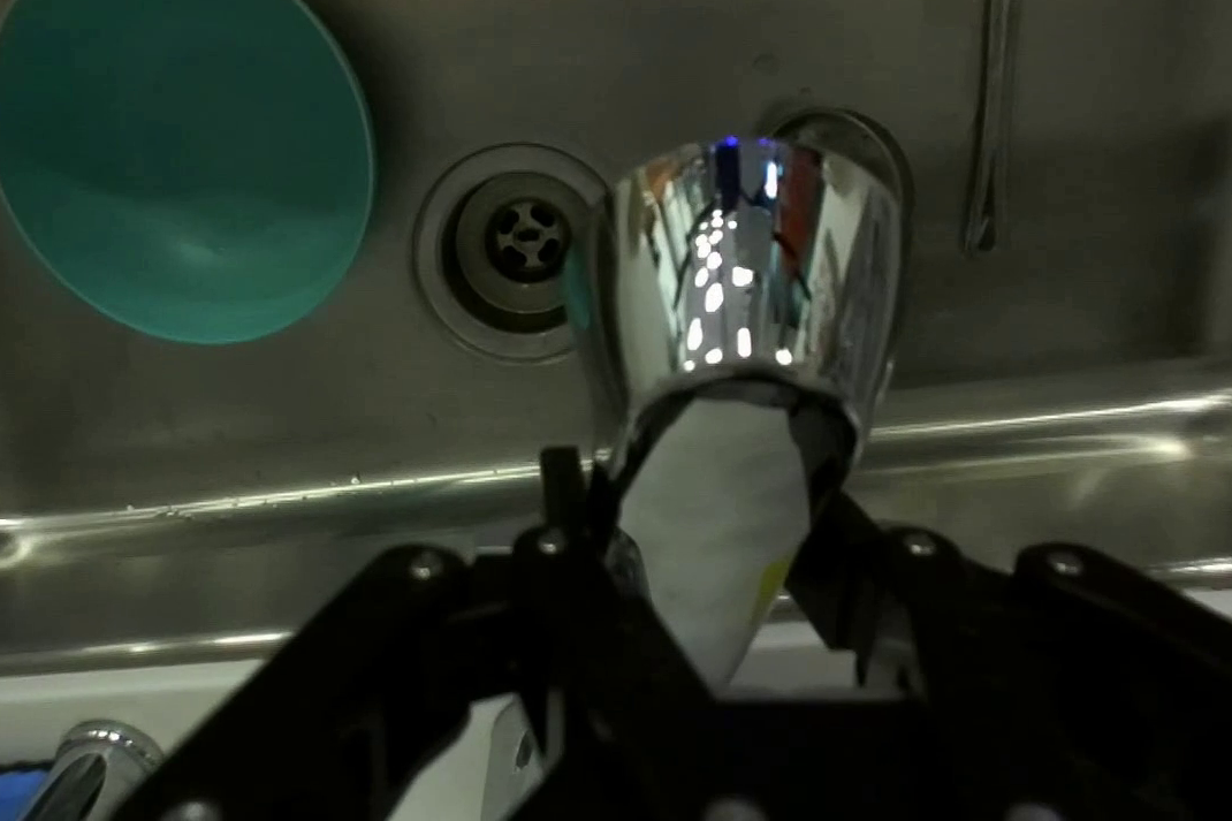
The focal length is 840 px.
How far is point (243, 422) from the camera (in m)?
0.495
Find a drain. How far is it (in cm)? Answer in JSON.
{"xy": [504, 214], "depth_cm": 43.7}
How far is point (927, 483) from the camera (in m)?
0.413
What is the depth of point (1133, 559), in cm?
35.0
